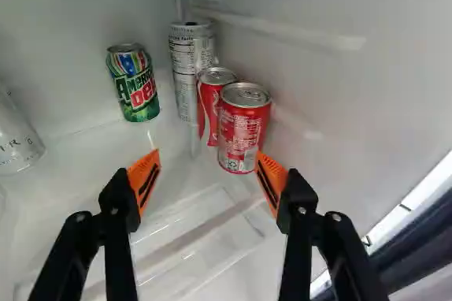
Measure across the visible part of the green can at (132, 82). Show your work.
True size ≈ 6.1 cm
Opposite edges: (115, 86), (154, 78)
Size in the image = √((154 - 115)² + (86 - 78)²) = 40 px
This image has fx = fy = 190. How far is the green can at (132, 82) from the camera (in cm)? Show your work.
Depth = focal length · true size / size in the image = 190 · 6.1 / 40 = 29.0 cm
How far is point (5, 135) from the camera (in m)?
0.22
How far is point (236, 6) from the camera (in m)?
0.22
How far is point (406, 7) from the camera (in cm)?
10.4
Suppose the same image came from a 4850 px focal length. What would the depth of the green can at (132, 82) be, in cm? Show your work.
Depth = focal length · true size / size in the image = 4850 · 6.1 / 40 = 739.6 cm
